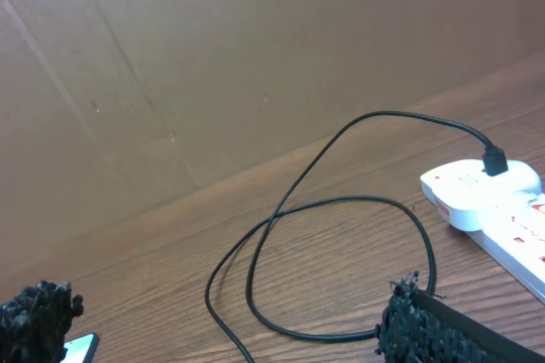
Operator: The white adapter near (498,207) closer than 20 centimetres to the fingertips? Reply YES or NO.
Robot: NO.
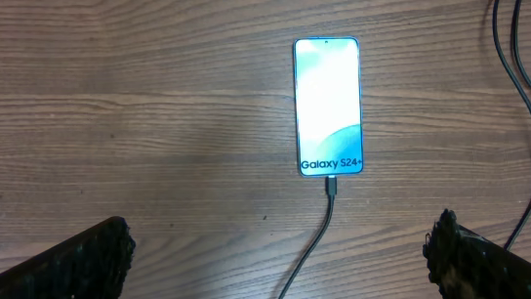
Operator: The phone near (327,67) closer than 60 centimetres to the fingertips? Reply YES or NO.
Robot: YES.
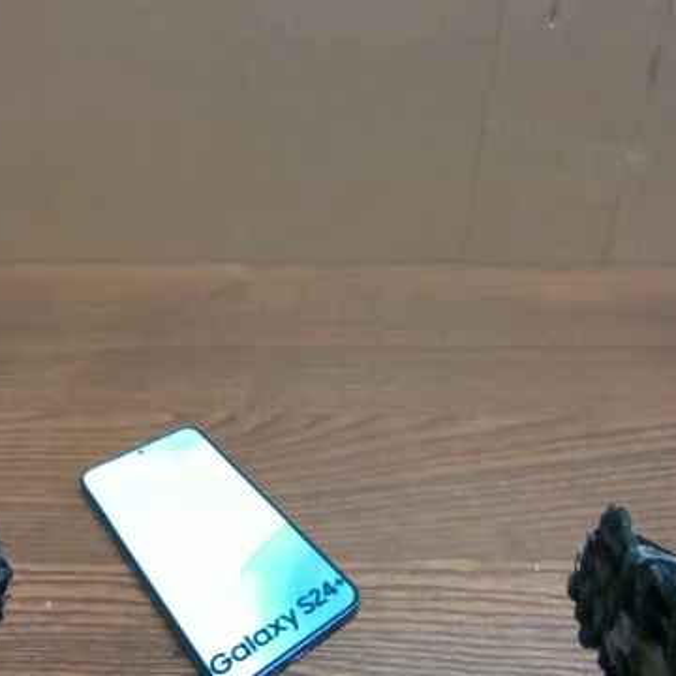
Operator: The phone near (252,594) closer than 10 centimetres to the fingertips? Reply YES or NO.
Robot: NO.
